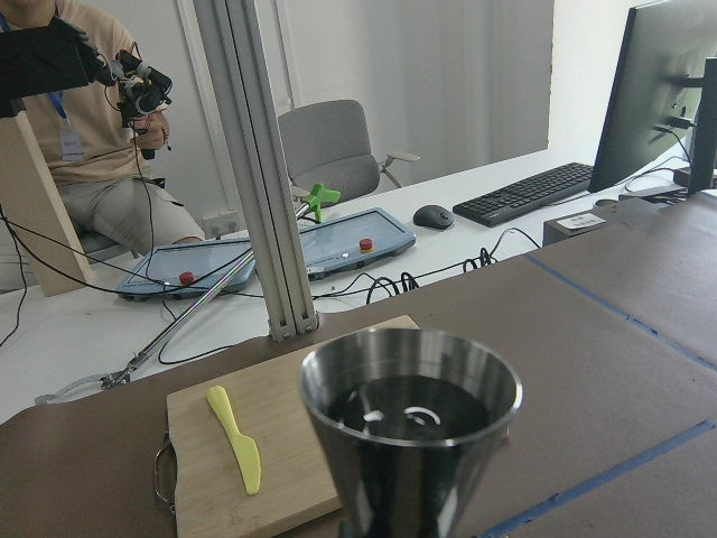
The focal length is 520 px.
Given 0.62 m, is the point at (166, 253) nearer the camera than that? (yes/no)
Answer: no
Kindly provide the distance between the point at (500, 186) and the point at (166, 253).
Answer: about 0.89 m
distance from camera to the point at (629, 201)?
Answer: about 1.10 m
